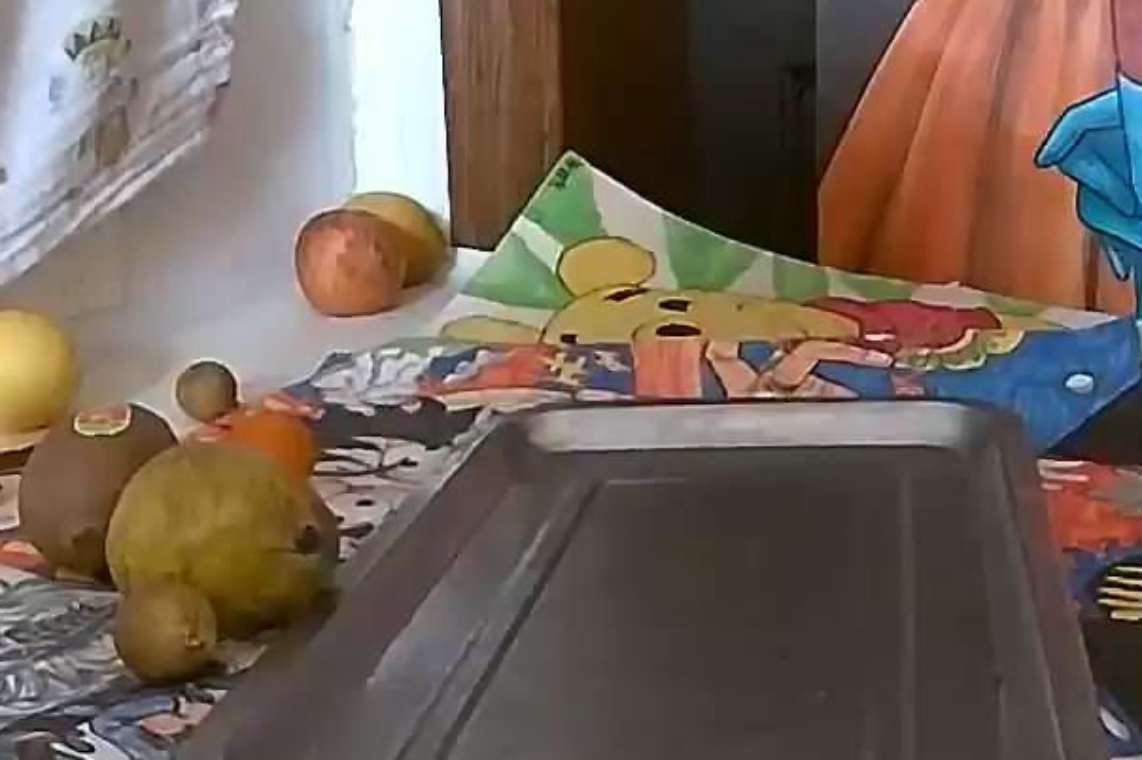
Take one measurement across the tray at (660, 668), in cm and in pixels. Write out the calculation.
Physical size ~ 20.7 cm
Edges: (276, 645), (1084, 645)
Size in the image = 1084 - 276 = 808 px
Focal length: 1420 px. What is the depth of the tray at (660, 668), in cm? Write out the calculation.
Distance = focal length * physical size / size in the image = 1420 * 20.7 / 808 = 36.4 cm
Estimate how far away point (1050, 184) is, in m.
0.869
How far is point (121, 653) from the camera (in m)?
0.373
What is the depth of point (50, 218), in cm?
62.8
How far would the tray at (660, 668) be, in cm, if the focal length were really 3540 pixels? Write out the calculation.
Distance = focal length * physical size / size in the image = 3540 * 20.7 / 808 = 90.7 cm
